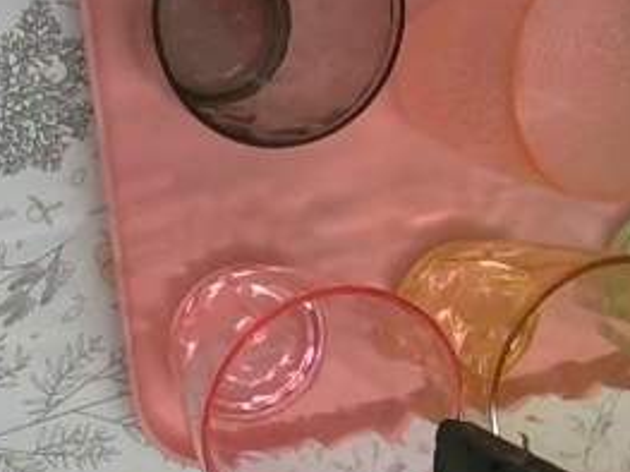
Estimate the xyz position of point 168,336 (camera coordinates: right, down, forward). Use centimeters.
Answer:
(-5.5, 3.8, 35.2)

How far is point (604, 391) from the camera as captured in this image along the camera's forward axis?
375 mm

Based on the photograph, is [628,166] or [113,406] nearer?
[628,166]

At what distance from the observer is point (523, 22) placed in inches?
10.77

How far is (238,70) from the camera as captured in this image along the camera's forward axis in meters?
0.337

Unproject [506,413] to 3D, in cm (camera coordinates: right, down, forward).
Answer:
(7.7, 7.3, 40.0)

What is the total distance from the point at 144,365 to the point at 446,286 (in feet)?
0.375

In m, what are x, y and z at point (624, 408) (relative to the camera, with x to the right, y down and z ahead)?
(0.110, 0.063, 0.361)

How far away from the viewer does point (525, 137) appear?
281 millimetres

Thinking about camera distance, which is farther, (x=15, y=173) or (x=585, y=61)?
(x=15, y=173)

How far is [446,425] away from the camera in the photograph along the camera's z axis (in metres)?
0.149

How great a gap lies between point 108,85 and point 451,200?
144 millimetres

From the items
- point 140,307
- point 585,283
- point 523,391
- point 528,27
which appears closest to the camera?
point 528,27

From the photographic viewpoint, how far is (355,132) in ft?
1.207

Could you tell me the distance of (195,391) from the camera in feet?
0.934

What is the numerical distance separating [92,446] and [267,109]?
0.475ft

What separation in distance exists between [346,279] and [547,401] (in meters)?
0.098

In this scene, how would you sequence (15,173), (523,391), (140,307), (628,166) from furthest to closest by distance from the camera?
(523,391)
(140,307)
(15,173)
(628,166)

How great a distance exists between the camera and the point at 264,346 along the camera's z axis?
35.4 centimetres

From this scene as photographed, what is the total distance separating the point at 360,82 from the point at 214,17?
70mm

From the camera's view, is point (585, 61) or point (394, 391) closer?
point (585, 61)

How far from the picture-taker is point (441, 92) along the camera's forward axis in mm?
321

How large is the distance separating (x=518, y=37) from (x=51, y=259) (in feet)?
0.566
